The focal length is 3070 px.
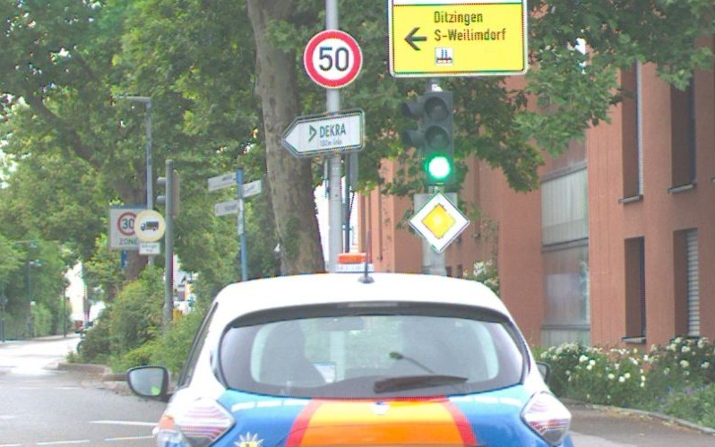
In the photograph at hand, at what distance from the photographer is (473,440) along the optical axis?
1122cm

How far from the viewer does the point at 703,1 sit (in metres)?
31.4

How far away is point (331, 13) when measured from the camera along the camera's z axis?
37.2 metres

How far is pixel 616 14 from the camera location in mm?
31853

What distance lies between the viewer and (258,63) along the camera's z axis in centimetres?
3975

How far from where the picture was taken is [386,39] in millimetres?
31527

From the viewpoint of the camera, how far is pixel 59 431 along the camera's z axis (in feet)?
99.1

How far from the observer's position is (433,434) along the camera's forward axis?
11.2 metres

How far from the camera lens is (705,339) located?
123 ft
